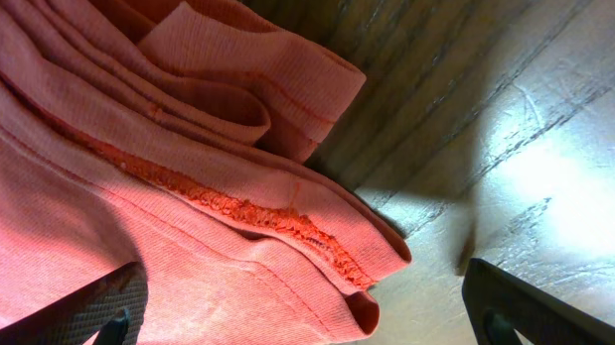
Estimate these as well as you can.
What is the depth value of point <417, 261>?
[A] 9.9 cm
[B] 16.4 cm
A
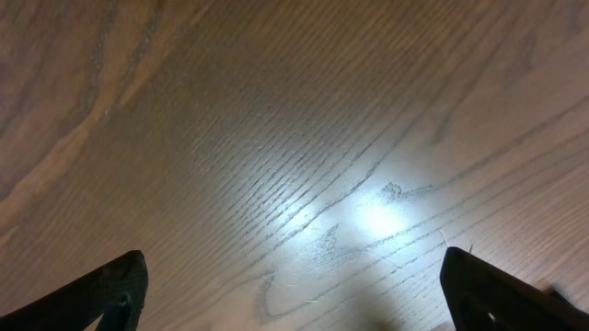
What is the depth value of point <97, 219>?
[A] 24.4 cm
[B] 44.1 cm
A
